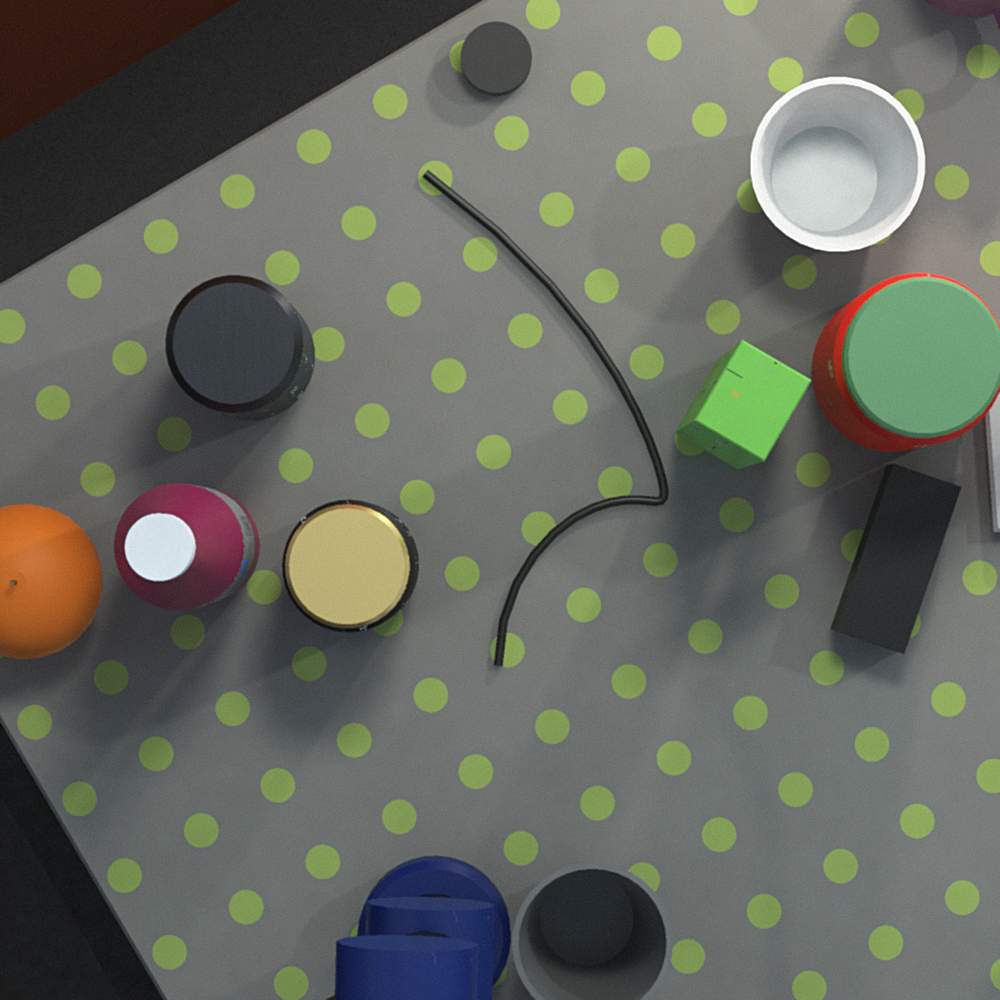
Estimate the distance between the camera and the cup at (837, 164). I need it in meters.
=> 1.83 m
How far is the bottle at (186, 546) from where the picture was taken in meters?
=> 1.60 m
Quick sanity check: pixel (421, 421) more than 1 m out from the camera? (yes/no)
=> Yes
